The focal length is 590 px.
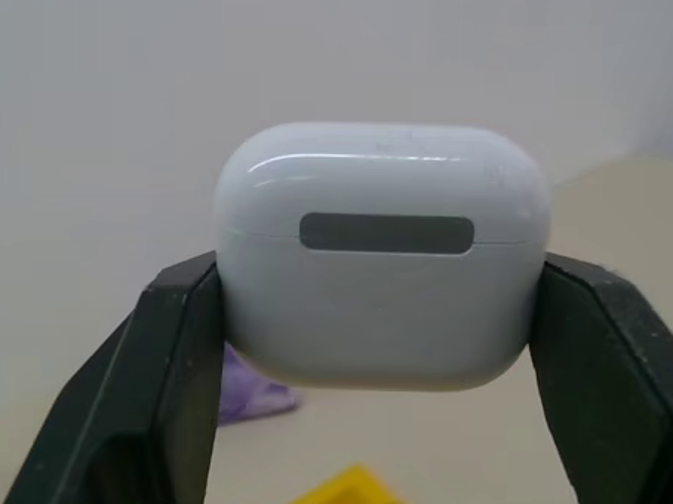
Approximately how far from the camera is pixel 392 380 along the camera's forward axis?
9.2cm

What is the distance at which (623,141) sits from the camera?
2.669ft

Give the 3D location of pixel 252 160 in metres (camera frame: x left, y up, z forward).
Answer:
(0.012, 0.013, 0.083)

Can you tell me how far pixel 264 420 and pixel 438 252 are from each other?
1.221 ft

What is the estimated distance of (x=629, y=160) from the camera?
0.825m

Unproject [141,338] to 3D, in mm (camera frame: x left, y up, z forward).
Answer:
(23, -10, 68)

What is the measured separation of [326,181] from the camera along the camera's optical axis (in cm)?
8.2

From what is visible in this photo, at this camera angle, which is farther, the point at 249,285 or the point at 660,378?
the point at 249,285

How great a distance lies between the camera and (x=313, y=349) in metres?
0.089

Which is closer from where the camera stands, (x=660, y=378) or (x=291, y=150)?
(x=660, y=378)

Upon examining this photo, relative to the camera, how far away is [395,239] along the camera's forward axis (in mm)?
83

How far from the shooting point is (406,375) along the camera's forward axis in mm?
91

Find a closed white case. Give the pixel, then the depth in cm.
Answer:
(380, 254), 8.4 cm

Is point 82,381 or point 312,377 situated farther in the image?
point 312,377

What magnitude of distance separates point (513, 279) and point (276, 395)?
0.361m

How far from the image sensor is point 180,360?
67 millimetres
